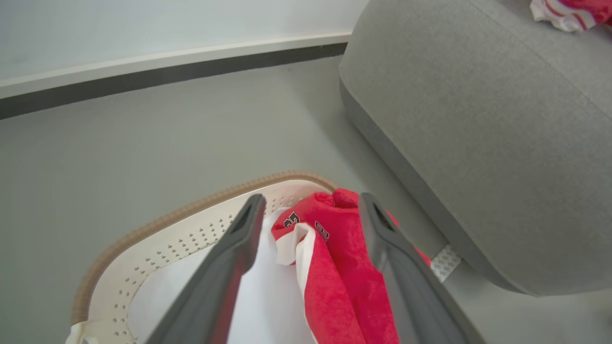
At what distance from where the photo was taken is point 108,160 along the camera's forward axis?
1.340ft

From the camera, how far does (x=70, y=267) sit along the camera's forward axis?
318mm

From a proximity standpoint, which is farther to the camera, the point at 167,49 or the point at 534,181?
the point at 167,49

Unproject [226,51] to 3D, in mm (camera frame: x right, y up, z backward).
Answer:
(-182, 299, -524)

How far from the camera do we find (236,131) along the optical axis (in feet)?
1.665

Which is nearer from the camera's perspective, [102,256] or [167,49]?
[102,256]

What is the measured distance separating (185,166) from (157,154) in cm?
5.8

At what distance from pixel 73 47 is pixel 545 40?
701 millimetres

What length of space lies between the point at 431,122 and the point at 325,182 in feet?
0.659

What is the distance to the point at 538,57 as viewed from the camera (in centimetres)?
25.9

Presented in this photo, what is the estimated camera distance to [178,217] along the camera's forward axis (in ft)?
0.814

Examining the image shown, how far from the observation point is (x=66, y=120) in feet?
1.394

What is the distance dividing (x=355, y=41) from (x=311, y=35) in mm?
245

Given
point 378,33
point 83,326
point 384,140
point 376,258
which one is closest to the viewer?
point 376,258

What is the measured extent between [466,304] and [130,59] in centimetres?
80.3

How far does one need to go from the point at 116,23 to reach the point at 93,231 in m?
0.355

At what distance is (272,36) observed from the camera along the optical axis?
565 mm

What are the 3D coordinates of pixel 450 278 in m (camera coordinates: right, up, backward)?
(0.285, -0.191, -0.452)

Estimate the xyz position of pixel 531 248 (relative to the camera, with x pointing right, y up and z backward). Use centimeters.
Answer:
(31.0, -9.1, -30.6)

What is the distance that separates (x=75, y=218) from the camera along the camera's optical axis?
35.1 cm

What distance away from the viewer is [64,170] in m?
0.381

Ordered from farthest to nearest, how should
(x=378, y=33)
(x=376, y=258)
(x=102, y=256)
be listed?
(x=378, y=33) → (x=102, y=256) → (x=376, y=258)

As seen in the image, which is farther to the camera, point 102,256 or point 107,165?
point 107,165
